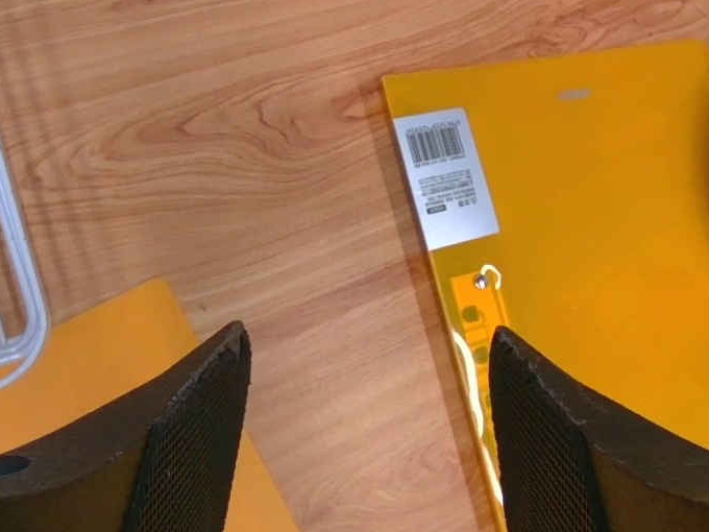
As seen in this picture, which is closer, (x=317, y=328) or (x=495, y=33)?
(x=317, y=328)

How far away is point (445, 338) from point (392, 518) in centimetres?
9.6

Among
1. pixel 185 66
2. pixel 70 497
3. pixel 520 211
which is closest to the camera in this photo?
pixel 70 497

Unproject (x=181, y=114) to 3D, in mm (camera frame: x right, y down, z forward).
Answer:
(-86, -76, 337)

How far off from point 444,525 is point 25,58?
0.310m

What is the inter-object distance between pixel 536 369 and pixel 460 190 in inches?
9.82

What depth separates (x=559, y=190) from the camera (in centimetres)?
38.5

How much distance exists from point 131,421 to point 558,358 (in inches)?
12.50

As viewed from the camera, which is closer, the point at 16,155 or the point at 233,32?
the point at 16,155

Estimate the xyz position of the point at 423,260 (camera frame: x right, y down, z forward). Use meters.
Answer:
(0.037, -0.003, 0.365)

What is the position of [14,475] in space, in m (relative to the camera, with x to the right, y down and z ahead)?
(-0.035, 0.021, 0.070)

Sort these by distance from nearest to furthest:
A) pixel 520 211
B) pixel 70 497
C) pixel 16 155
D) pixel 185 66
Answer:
1. pixel 70 497
2. pixel 16 155
3. pixel 185 66
4. pixel 520 211

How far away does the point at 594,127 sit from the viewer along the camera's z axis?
400 millimetres

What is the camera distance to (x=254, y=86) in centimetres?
35.0

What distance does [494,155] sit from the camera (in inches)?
14.52

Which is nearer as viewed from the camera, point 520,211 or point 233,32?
point 233,32

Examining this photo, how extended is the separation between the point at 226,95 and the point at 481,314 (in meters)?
0.173

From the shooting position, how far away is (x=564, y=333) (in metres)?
0.377

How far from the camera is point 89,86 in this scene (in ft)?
1.070

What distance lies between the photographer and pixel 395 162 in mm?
367

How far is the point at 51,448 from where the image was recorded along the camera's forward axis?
0.083 meters

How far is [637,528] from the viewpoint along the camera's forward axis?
0.064 meters

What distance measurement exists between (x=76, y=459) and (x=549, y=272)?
1.086 feet
